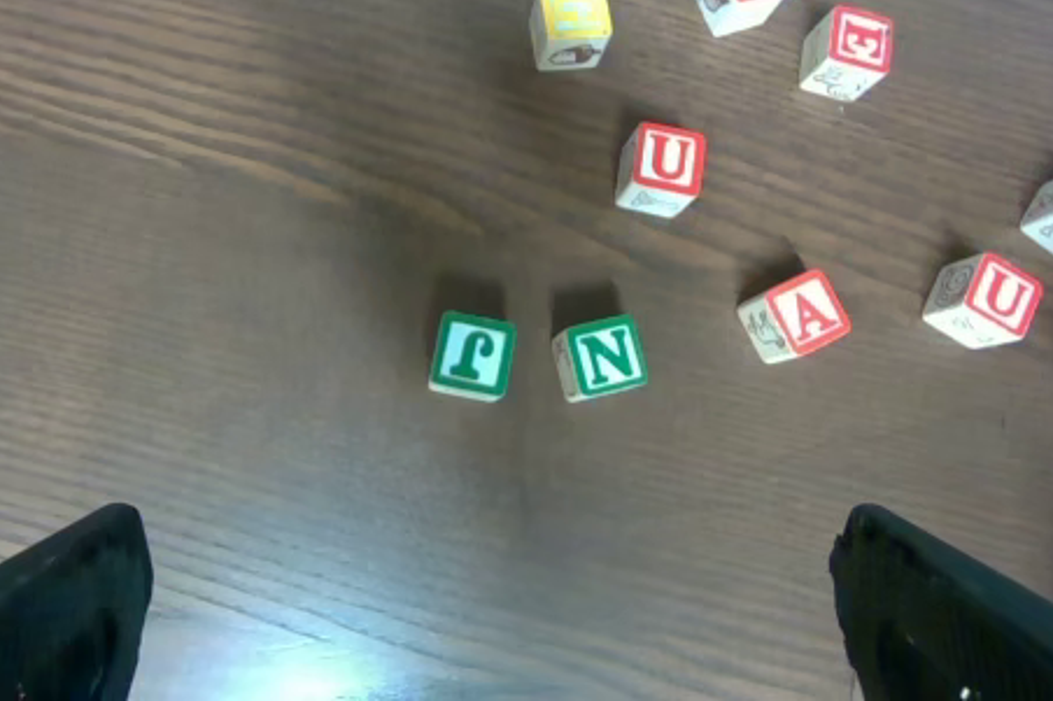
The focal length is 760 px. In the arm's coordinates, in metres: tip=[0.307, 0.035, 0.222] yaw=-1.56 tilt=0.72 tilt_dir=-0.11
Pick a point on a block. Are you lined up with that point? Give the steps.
Block: pixel (984, 294)
Going straight down, the gripper lands at: (417, 502)
Gap right in the image ≈ 0.245 m
Gap up in the image ≈ 0.091 m
Image right, in the arm's axes = (cos(yaw), sin(yaw)) = (cos(-1.56), sin(-1.56)) = (0.011, -1.000)
Image up, in the arm's axes = (-sin(yaw), cos(yaw)) = (1.000, 0.011)
Move = gap right × image right + gap up × image up = 0.245 × (0.011, -1.000) + 0.091 × (1.000, 0.011) = (0.094, -0.244) m
New position = tip + move = (0.307, 0.035) + (0.094, -0.244) = (0.401, -0.209) m
Distance to move = √(0.094² + (-0.244)²) = 0.261 m
Lined up (within 0.02 m)? 0.261 ≥ 0.02, so no
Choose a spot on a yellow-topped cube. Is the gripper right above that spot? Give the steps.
Yellow-topped cube: pixel (569, 22)
Going straight down, the gripper lands at: (417, 502)
Gap right in the image ≈ 0.060 m
Gap up in the image ≈ 0.212 m
Image right, in the arm's axes = (cos(yaw), sin(yaw)) = (cos(-1.56), sin(-1.56)) = (0.011, -1.000)
Image up, in the arm's axes = (-sin(yaw), cos(yaw)) = (1.000, 0.011)
Move = gap right × image right + gap up × image up = 0.060 × (0.011, -1.000) + 0.212 × (1.000, 0.011) = (0.213, -0.058) m
New position = tip + move = (0.307, 0.035) + (0.213, -0.058) = (0.520, -0.023) m
Distance to move = √(0.213² + (-0.058)²) = 0.221 m
Lined up (within 0.02 m)? 0.221 ≥ 0.02, so no
